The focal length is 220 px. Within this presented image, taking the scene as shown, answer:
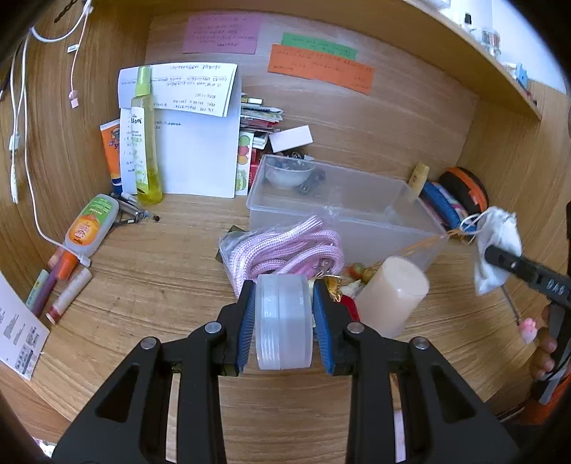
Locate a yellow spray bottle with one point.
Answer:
(144, 135)

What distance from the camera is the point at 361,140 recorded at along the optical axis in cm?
42.9

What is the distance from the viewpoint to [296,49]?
12.08 inches

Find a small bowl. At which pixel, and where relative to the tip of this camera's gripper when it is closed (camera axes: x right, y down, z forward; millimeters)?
(289,173), offset (7, -131, 232)

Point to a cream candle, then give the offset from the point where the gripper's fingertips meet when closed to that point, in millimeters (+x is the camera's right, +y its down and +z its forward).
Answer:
(392, 296), offset (92, 21, 35)

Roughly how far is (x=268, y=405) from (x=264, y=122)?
0.34 meters

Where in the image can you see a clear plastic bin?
[342, 207]

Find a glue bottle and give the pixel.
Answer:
(91, 224)

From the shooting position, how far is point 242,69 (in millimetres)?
328

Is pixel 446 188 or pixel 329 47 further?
pixel 446 188

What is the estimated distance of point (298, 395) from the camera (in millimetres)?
142

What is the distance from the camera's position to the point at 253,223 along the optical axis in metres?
0.23

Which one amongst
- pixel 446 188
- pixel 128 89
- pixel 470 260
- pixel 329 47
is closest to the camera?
pixel 128 89

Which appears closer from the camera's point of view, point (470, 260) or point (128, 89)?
point (128, 89)

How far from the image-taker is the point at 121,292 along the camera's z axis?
181 millimetres

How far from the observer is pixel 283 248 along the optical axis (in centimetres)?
20.0

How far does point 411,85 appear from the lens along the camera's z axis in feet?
1.12

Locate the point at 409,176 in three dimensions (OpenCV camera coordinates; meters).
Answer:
(0.315, -0.138, 0.482)

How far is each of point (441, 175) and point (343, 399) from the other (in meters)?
0.55

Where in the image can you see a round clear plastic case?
[282, 321]

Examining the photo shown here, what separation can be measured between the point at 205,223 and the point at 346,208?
24.6 cm

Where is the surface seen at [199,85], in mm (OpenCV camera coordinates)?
(-106, -180, 212)

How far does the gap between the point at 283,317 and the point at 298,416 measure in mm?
108
